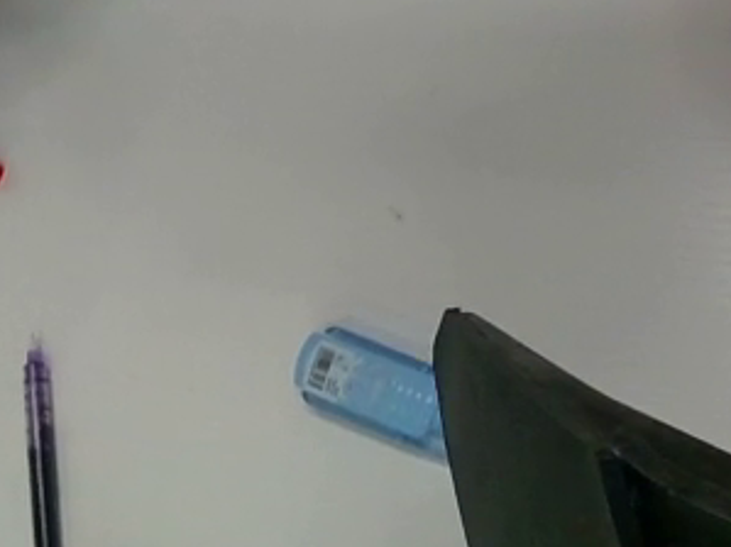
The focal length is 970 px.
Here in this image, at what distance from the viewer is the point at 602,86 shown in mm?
298

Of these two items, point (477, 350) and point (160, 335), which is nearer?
point (477, 350)

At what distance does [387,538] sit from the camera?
0.977 ft

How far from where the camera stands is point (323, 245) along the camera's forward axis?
32.8cm

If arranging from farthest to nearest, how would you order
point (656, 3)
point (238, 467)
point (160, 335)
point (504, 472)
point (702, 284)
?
point (160, 335), point (238, 467), point (656, 3), point (702, 284), point (504, 472)

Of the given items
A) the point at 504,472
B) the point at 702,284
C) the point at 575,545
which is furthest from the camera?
the point at 702,284

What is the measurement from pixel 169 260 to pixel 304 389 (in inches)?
3.25

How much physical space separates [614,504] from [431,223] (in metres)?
0.229

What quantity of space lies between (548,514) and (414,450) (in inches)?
7.80

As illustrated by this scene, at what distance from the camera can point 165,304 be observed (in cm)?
35.0

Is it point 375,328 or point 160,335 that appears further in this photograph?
point 160,335

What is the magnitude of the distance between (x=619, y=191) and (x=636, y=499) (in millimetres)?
215

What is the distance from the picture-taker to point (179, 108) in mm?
367

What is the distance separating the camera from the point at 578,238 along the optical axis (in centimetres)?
29.2

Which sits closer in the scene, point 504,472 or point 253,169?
point 504,472

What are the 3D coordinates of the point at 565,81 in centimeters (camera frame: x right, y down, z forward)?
(6.0, -5.9, 30.3)

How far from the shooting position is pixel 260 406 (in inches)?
12.80

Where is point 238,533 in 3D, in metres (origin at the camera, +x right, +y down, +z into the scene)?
(-0.042, 0.085, 0.319)

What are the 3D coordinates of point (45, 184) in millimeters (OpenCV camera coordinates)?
(-133, -37, 389)

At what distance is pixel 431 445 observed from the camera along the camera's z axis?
0.949ft

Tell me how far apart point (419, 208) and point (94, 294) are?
13.5 cm

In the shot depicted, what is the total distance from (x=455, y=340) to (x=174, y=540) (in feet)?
0.713

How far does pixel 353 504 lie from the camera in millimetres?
304
